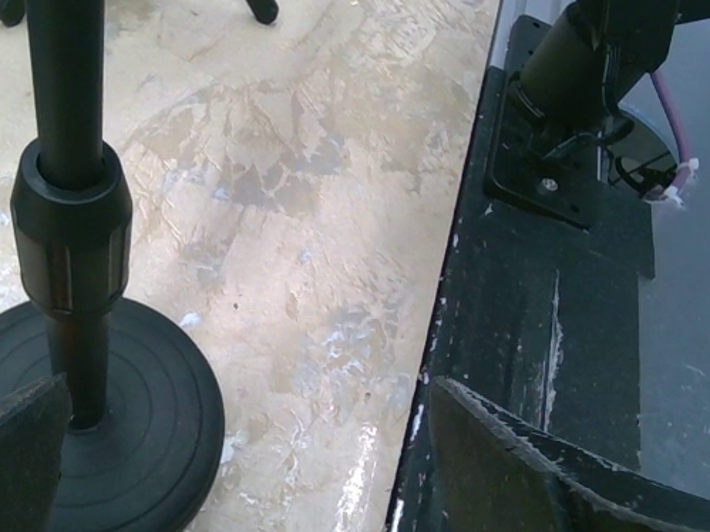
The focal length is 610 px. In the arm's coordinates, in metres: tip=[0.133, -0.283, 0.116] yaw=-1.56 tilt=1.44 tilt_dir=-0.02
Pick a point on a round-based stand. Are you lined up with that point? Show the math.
Round-based stand: at (140, 461)
Where the gripper would land, going straight down: (200, 501)
Gap right in the image: about -0.023 m
Gap up in the image: about 0.011 m
Image right, in the arm's axes = (cos(yaw), sin(yaw)) = (cos(-1.56), sin(-1.56)) = (0.011, -1.000)
Image up, in the arm's axes = (-sin(yaw), cos(yaw)) = (1.000, 0.011)
Move = gap right * image right + gap up * image up = -0.023 * (0.011, -1.000) + 0.011 * (1.000, 0.011) = (0.011, 0.023) m
New position = tip + move = (0.133, -0.283) + (0.011, 0.023) = (0.144, -0.260) m
Distance to move = sqrt(0.011^2 + 0.023^2) = 0.025 m
Lined up (within 0.02 m)? 0.025 >= 0.02, so no
